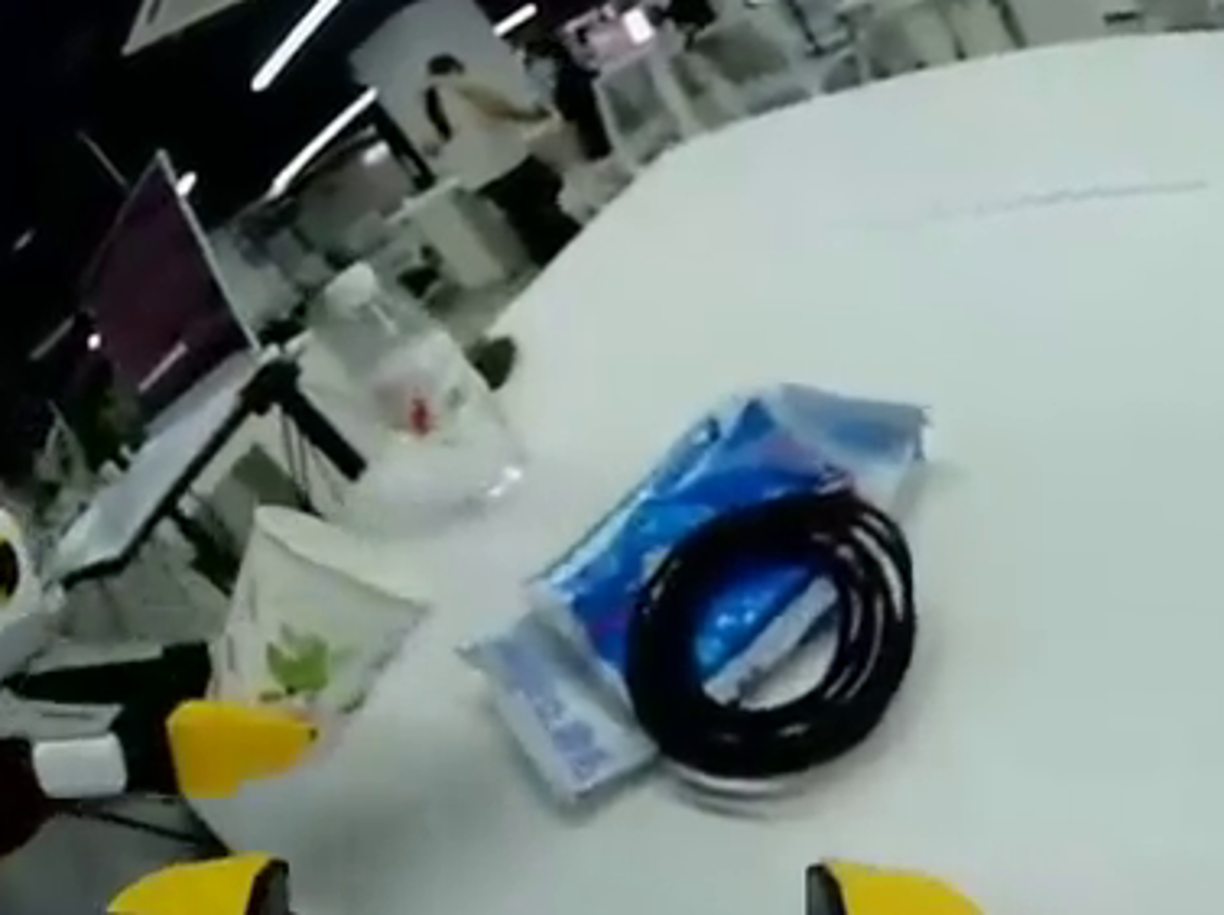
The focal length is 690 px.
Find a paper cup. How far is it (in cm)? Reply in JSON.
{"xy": [319, 608], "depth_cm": 21.5}
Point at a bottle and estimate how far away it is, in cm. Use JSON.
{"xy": [449, 462], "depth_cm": 45.0}
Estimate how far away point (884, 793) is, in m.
0.185
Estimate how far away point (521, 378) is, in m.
0.607
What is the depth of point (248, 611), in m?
0.223
